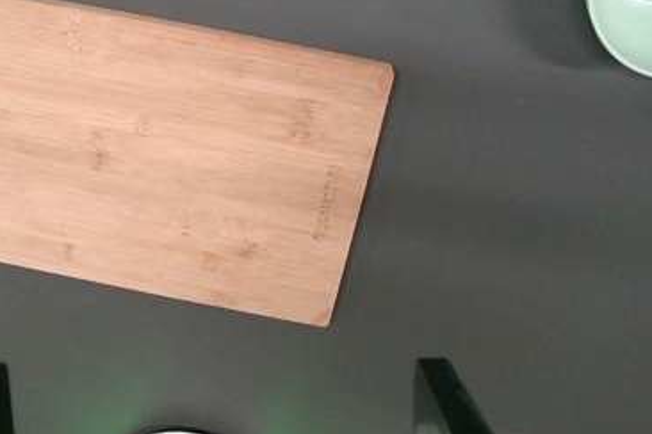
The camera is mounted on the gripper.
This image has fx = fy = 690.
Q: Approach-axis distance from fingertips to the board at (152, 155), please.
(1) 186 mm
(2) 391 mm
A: 2
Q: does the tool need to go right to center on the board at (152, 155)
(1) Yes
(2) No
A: 2
